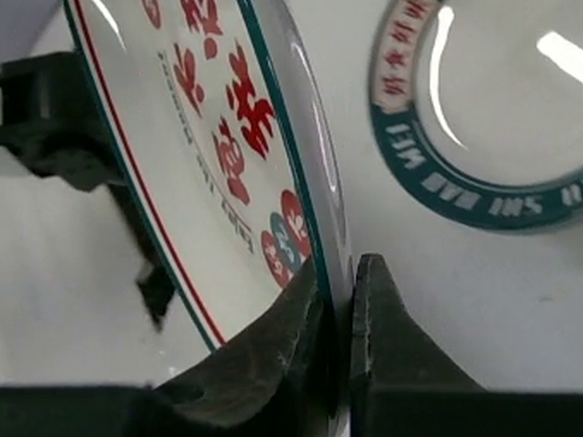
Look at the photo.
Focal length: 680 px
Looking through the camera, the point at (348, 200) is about 46.8 centimeters away.
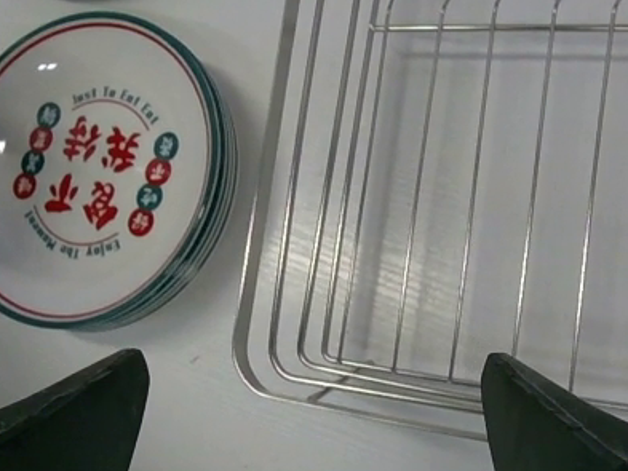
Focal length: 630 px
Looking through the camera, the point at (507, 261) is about 34.0 centimeters away.
